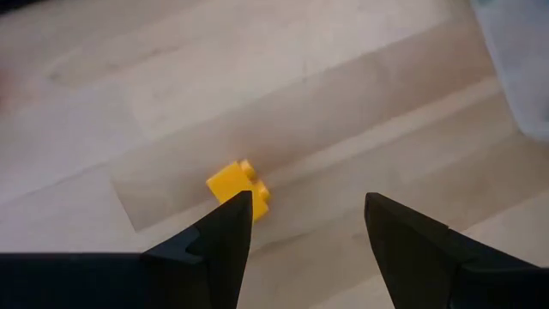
**Question:** Relative to my fingertips, how far to the side is the yellow block?
**Answer:** 0.035 m left or so.

**Question:** In the approach direction, what's the distance between the fingertips and the yellow block?
**Answer:** About 0.043 m.

